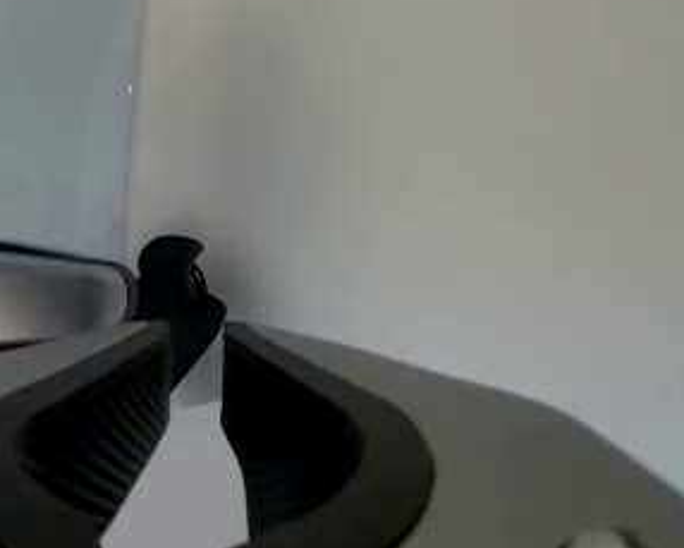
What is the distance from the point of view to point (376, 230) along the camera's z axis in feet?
2.77

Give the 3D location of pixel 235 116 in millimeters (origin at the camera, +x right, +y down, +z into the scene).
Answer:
(-347, -540, 1142)

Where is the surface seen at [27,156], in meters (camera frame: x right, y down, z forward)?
(-1.000, -0.323, 0.828)

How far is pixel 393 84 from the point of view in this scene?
29.58 inches

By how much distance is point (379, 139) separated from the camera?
80.3 cm

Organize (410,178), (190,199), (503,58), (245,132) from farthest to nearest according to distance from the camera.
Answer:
1. (190,199)
2. (245,132)
3. (410,178)
4. (503,58)

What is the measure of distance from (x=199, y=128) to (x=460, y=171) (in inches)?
41.24

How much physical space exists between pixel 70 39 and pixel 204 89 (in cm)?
58.4

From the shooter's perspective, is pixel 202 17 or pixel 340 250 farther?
pixel 202 17

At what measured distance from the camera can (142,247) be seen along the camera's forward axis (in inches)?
48.67

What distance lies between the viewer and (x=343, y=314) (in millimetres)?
937

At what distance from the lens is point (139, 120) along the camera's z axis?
3.585 ft

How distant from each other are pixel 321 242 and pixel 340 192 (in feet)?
0.46

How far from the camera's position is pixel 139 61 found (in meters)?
1.02

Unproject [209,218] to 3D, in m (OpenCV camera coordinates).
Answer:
(-0.492, -0.194, 1.314)

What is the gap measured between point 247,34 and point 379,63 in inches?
23.51

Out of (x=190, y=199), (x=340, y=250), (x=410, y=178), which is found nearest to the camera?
(x=410, y=178)

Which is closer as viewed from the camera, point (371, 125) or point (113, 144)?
point (371, 125)

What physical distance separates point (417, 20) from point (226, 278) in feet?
3.27

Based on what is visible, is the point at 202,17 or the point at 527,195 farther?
the point at 202,17

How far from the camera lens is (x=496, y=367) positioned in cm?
71.8

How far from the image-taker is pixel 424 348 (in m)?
0.81

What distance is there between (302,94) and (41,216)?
3.152 ft
